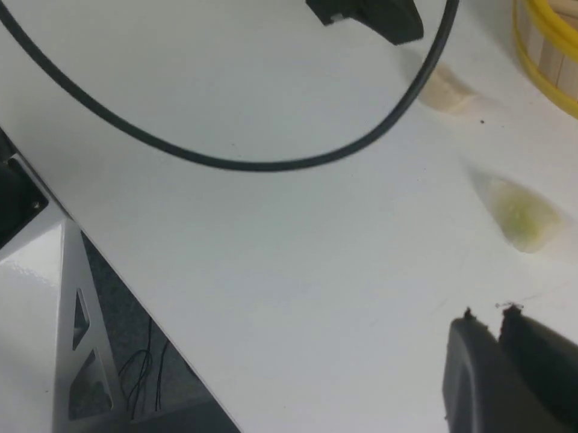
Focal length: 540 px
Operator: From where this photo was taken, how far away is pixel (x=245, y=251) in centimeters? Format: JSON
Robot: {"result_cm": 42.1}
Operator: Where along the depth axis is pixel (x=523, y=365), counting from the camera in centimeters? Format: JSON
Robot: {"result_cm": 9.3}
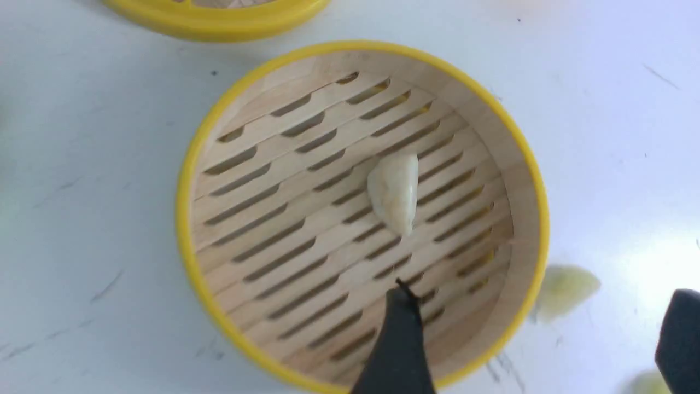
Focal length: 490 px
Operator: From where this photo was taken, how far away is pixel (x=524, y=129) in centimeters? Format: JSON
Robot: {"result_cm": 38.9}
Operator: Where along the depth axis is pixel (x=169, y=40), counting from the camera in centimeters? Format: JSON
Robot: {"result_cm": 32.7}
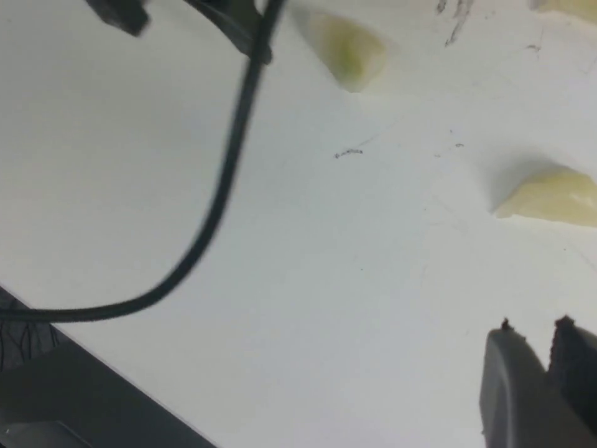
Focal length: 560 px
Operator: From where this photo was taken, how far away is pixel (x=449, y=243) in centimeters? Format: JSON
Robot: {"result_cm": 31.3}
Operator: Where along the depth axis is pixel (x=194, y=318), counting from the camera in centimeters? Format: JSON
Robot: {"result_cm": 33.1}
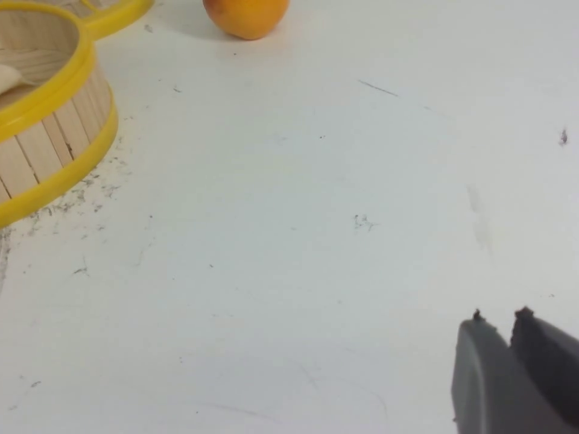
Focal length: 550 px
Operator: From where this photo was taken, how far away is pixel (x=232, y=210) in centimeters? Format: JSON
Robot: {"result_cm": 33.5}
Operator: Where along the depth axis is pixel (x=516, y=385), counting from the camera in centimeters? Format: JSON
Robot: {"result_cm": 8.6}
